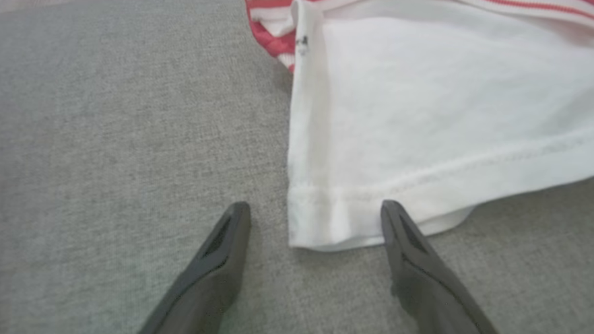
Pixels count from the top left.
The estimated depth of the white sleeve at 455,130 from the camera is 10.8 cm.
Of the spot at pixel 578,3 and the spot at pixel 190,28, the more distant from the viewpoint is the spot at pixel 190,28.
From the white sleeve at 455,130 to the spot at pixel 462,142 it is 0.5 cm.
